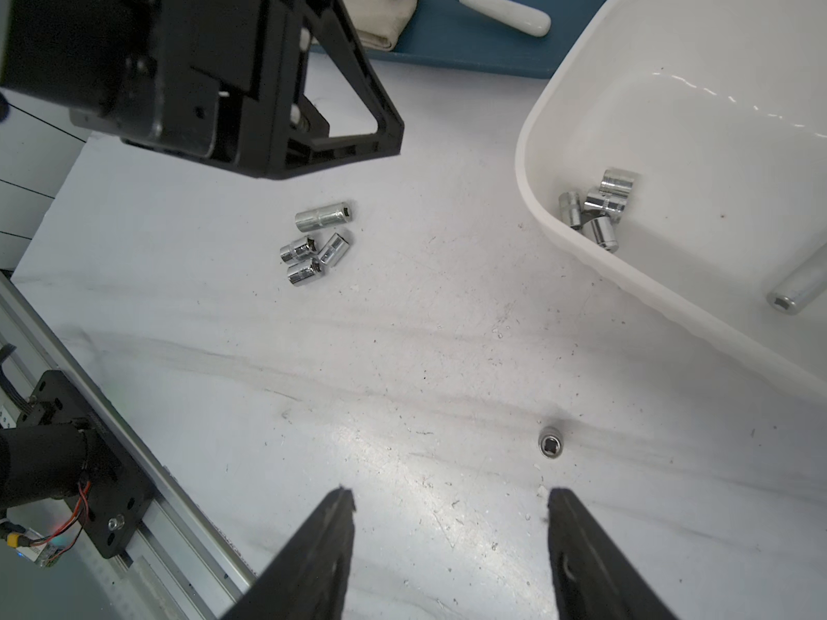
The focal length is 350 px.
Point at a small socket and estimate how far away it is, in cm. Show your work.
Location: (300, 248)
Opposite edges: (280, 256), (315, 243)
Size in pixels = √((315 - 280)² + (256 - 243)²) = 37 px
Real size ≈ 3.4 cm
Depth = focal length · real size / size in pixels = 350 · 3.4 / 37 = 32.2 cm
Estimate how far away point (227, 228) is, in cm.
34.7
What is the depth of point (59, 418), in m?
0.354
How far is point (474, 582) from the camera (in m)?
0.235
